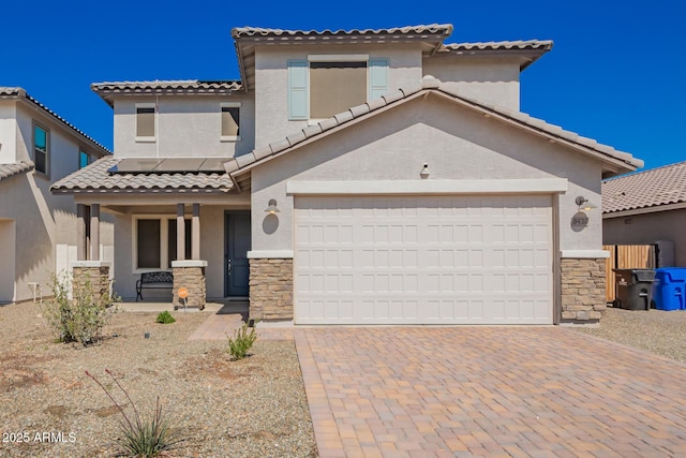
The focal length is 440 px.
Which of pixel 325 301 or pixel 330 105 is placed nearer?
pixel 325 301

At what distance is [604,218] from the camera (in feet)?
59.6

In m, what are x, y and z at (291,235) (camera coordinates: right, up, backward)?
(-1.10, -0.14, -9.26)

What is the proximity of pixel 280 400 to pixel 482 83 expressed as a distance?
38.4 ft

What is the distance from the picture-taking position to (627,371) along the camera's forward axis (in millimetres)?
6305

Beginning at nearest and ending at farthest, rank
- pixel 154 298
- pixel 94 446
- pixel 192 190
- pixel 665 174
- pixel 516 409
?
pixel 94 446
pixel 516 409
pixel 192 190
pixel 154 298
pixel 665 174

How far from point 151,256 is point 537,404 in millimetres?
13288

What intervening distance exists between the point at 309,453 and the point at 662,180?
66.3 ft

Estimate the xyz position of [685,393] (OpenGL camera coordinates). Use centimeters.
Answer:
(428, -205, -546)

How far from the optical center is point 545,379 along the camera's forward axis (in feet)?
19.4

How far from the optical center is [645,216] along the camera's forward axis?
16.1m

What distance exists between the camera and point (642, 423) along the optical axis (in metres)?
4.55

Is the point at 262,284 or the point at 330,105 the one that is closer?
the point at 262,284

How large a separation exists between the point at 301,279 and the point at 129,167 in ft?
26.0

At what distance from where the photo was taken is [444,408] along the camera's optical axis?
491cm

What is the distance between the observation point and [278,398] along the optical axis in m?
5.27

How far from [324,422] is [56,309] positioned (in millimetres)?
6977

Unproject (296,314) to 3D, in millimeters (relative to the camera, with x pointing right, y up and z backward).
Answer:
(-1000, -1838, -9359)

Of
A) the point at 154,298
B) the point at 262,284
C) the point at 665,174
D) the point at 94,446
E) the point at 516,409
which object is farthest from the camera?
the point at 665,174

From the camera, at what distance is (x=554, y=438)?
13.8ft

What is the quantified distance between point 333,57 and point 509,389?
32.9 feet

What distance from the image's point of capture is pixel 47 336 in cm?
883

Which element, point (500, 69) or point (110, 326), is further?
point (500, 69)
